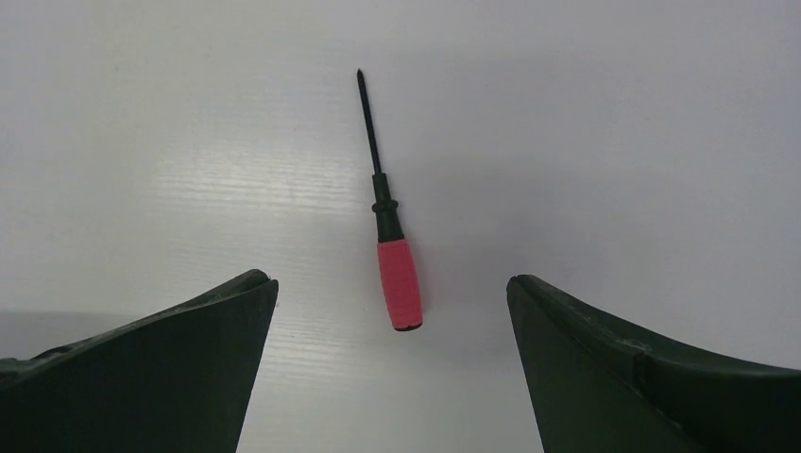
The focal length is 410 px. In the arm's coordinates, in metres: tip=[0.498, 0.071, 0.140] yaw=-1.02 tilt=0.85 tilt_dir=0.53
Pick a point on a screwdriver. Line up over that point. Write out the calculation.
Screwdriver: pixel (396, 263)
Spot straight below the gripper: (387, 250)
Error right in the picture ≈ 0.006 m
Error up in the picture ≈ -0.008 m
Picture right, in the arm's axes = (cos(yaw), sin(yaw)) = (cos(-1.02), sin(-1.02)) = (0.523, -0.852)
Picture up, in the arm's axes = (-sin(yaw), cos(yaw)) = (0.852, 0.523)
Move = error right · picture right + error up · picture up = 0.006 · (0.523, -0.852) + (-0.008) · (0.852, 0.523) = (-0.004, -0.009) m
New position = tip + move = (0.498, 0.071) + (-0.004, -0.009) = (0.494, 0.062) m
Distance to move = √((-0.004)² + (-0.009)²) = 0.010 m
Lined up already (within 0.02 m)? 0.010 < 0.02, so yes
